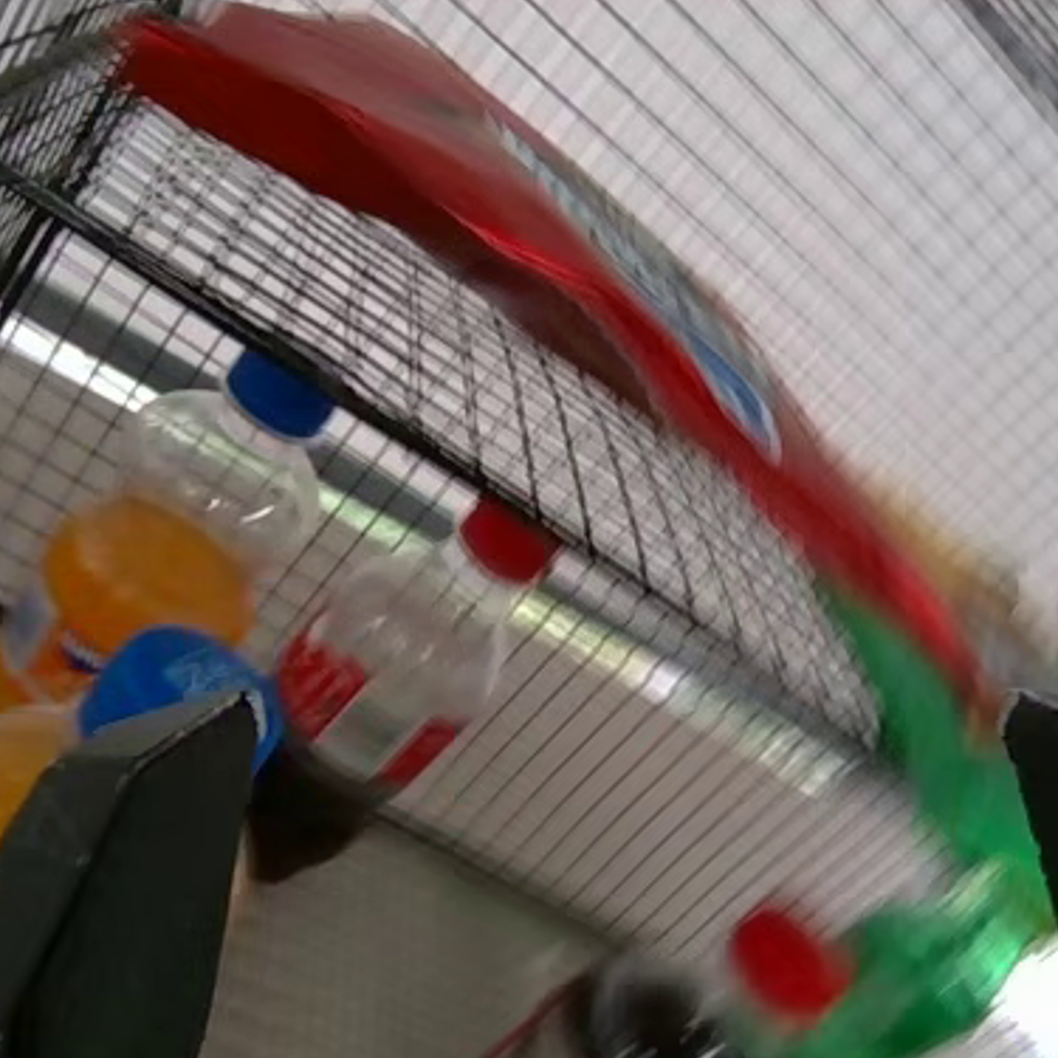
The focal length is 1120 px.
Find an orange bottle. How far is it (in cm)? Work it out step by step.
Location: (215, 506)
Endpoints: (86, 508), (252, 610)
Size in pixels = sqrt((252 - 86)^2 + (610 - 508)^2) = 195 px
True size ≈ 6.0 cm
Depth = focal length * true size / size in pixels = 1120 * 6.0 / 195 = 34.5 cm
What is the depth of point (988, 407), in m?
0.542
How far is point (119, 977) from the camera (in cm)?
7.3
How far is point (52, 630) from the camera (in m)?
0.340
